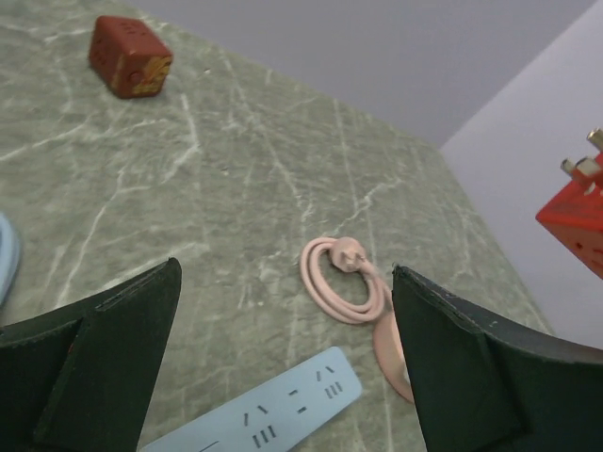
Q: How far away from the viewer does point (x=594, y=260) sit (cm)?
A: Around 15.6 centimeters.
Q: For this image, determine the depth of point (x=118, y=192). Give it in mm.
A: Around 313 millimeters.
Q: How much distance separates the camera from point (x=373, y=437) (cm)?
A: Around 30.7 centimeters.
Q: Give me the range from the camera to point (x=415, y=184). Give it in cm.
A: Around 68.8 centimeters.
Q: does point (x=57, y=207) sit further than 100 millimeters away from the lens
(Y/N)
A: Y.
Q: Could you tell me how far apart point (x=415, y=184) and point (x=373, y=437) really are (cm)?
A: Around 48.5 centimeters.
